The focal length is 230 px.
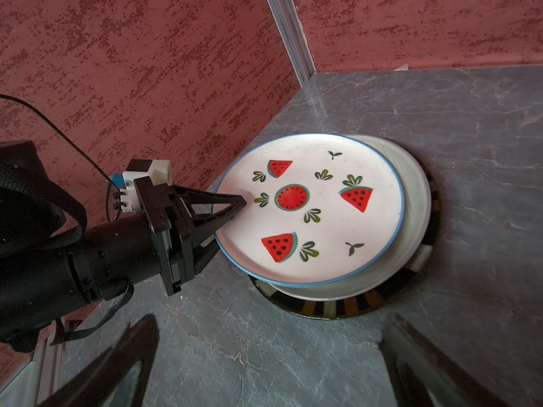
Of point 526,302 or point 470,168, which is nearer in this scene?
point 526,302

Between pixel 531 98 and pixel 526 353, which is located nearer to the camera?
pixel 526 353

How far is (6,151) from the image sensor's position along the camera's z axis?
0.435 feet

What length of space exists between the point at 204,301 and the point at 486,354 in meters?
0.280

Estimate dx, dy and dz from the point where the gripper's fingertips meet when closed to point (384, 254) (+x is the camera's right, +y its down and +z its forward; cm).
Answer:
(9.9, -0.8, 10.5)

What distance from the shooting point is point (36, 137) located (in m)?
0.332

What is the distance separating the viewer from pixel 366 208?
236mm

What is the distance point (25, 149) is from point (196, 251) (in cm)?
14.4

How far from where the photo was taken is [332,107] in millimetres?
422

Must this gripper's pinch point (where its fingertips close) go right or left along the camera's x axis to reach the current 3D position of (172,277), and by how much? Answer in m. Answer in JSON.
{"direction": "left", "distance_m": 0.090}

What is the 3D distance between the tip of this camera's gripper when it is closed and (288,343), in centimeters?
15.4

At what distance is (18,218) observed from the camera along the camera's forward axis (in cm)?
13.9

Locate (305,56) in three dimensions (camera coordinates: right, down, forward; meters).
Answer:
(0.079, -0.324, 0.536)

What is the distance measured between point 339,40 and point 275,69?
0.148m

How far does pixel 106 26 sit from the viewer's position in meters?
0.337

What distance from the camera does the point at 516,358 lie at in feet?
0.519

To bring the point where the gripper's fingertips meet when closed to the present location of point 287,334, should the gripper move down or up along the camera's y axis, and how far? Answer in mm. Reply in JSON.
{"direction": "down", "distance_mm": 73}

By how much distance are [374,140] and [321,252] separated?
15.3 cm

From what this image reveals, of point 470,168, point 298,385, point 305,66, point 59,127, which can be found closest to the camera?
point 298,385

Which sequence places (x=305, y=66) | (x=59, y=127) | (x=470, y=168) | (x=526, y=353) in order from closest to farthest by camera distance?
1. (x=526, y=353)
2. (x=470, y=168)
3. (x=59, y=127)
4. (x=305, y=66)

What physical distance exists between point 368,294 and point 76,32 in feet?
1.609

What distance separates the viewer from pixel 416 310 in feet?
0.645

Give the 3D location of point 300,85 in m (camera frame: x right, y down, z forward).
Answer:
(0.074, -0.287, 0.591)

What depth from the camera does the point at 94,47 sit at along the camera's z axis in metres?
0.336

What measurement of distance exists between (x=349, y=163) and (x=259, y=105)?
338mm

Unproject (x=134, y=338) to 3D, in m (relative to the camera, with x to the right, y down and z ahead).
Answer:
(-0.048, 0.044, 0.079)

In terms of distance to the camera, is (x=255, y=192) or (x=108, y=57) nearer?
(x=255, y=192)
